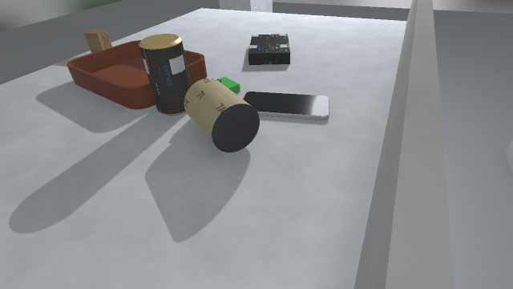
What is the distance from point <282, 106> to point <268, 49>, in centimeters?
24.2
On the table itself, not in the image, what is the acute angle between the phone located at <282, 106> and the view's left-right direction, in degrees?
12
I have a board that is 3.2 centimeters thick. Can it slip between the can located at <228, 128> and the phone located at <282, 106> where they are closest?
nope
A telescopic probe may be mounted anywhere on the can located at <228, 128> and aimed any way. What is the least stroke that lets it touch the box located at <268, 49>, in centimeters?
22.2
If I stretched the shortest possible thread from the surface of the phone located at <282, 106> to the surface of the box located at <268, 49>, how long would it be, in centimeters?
15.2
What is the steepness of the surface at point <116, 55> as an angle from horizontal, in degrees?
90
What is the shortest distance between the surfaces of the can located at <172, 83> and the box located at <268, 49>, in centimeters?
19.7
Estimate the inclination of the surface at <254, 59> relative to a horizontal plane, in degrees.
90
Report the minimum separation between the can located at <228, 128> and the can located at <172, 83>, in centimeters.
4.0
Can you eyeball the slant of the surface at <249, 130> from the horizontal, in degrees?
90
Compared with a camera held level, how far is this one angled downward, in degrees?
37
